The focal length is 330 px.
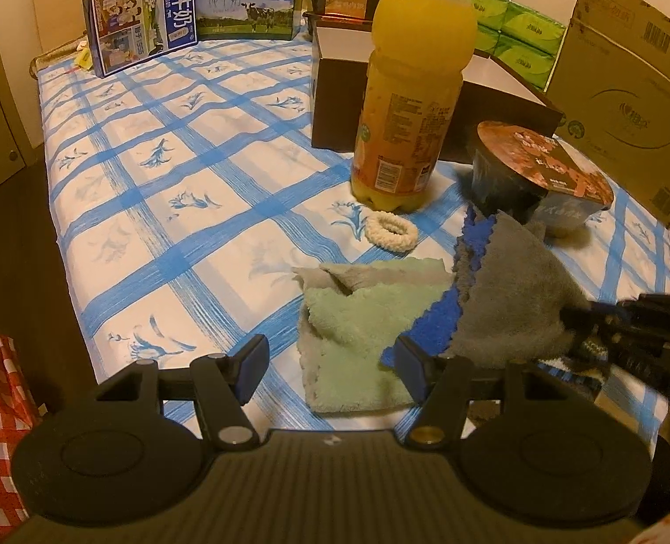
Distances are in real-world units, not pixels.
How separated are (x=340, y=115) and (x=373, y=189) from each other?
0.352 feet

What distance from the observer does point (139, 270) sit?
10.01 inches

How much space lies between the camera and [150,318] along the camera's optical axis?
0.231 meters

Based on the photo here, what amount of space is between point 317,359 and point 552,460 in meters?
0.182

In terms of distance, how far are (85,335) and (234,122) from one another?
1.099 feet

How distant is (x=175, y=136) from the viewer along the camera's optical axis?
1.243 ft

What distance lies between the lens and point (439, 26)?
18.6 centimetres

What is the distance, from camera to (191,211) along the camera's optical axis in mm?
302

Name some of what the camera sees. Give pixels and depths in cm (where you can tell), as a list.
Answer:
- grey-and-blue towel [512, 291]: 21.9 cm
- table [173, 168]: 33.9 cm
- lidded instant noodle bowl [543, 177]: 27.1 cm
- large cardboard box [627, 84]
- small cream hair scrunchie [391, 231]: 31.7 cm
- pale green towel [358, 335]: 21.9 cm

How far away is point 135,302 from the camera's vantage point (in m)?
0.236

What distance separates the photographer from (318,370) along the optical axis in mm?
213

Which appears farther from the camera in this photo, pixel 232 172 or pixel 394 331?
pixel 232 172

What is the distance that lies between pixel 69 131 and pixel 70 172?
0.500 feet

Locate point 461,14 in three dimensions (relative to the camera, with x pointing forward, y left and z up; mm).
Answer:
(182, -99, 199)

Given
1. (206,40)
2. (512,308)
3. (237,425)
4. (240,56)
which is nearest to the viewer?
(237,425)

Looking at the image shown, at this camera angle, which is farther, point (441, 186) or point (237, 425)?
point (441, 186)

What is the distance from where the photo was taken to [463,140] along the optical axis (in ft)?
1.241

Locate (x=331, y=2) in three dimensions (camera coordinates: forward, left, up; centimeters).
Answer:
(60.5, 0.6, 66.0)
